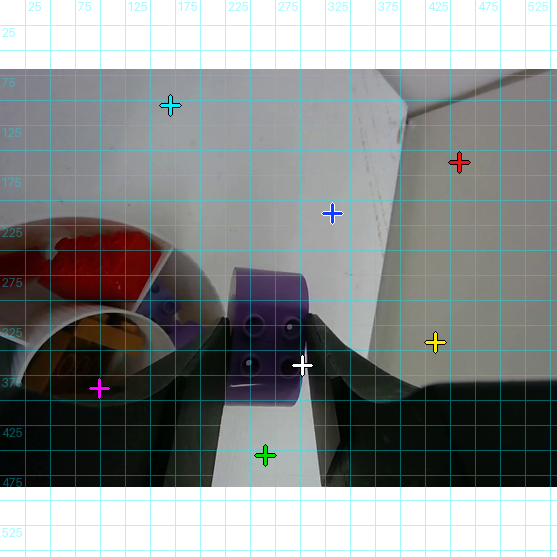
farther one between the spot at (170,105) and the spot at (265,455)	The spot at (265,455).
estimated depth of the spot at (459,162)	47.1 cm.
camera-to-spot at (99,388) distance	19.3 cm.
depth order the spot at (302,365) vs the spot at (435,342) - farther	The spot at (435,342).
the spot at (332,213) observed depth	40.7 cm.
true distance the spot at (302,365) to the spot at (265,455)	23.9 cm.
